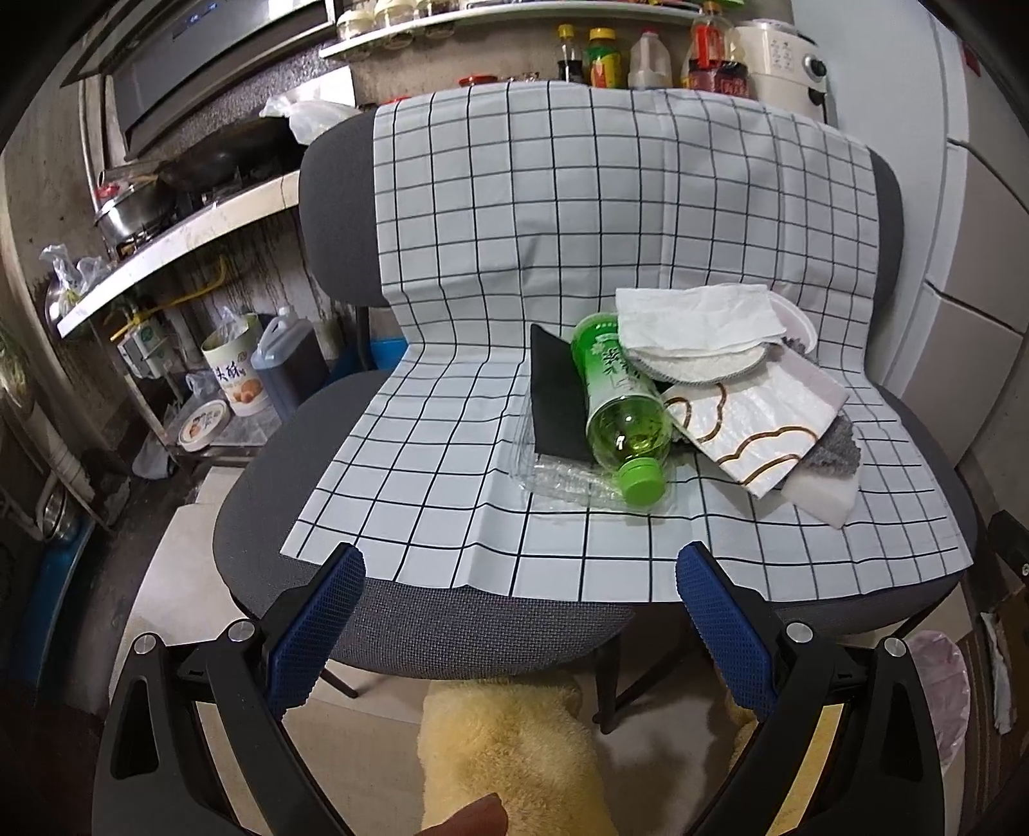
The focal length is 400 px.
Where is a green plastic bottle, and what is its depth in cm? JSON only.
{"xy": [627, 422], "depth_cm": 28.2}
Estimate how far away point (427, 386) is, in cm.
46.5
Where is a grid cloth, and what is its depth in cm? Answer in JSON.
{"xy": [523, 201], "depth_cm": 37.9}
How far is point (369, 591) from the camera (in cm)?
27.0
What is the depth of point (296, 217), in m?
0.852
